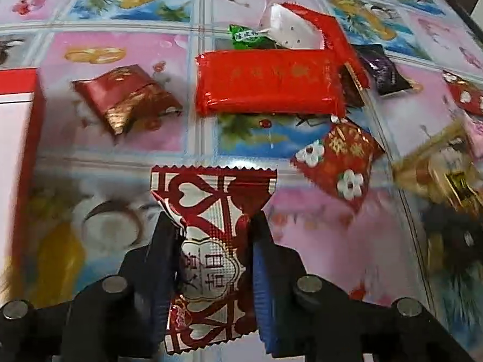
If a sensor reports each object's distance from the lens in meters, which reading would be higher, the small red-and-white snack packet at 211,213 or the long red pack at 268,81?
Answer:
the long red pack
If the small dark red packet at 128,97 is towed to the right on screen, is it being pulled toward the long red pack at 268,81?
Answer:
yes
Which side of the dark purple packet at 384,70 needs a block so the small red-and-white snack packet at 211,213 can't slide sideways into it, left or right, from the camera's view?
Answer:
left
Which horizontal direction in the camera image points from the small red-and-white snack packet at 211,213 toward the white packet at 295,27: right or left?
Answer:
right
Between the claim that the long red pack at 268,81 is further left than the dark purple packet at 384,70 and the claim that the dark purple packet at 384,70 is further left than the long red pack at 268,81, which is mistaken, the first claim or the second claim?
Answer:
the second claim
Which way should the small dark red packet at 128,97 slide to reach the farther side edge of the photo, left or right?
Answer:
right
